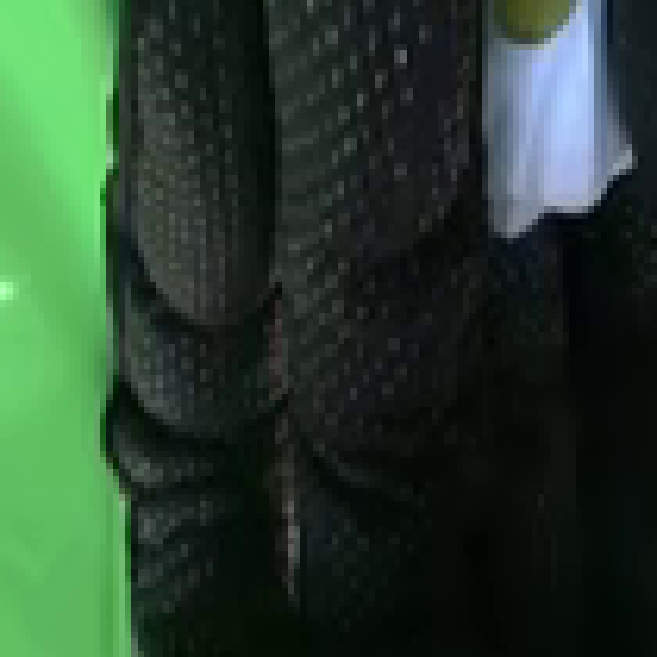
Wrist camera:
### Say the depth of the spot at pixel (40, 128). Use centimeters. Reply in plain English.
Depth: 108.9cm.

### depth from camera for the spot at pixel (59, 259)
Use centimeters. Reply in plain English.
The depth is 114.5cm.

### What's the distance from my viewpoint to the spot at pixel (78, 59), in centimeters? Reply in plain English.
Estimated at 110.1cm.

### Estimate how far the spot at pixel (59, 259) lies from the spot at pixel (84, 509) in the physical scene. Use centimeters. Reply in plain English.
Around 25.5cm, point to point.

